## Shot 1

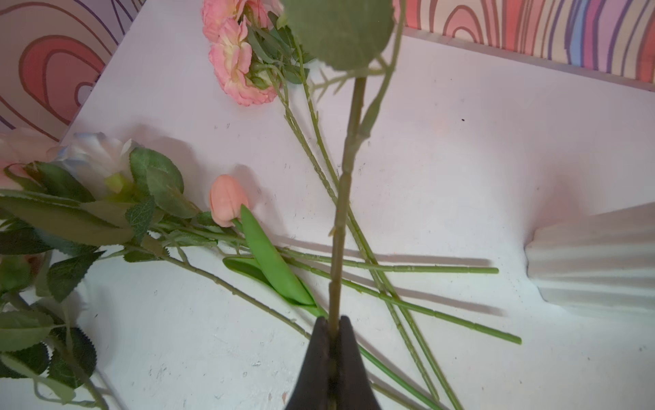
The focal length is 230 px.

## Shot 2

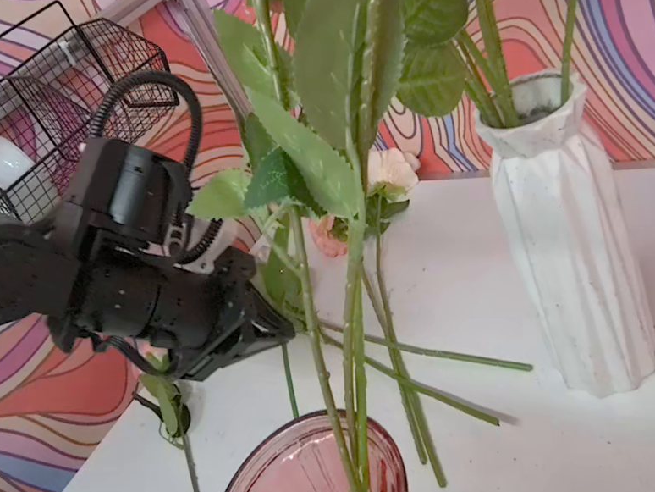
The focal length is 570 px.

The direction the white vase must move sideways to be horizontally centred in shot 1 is left.
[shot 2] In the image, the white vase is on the right.
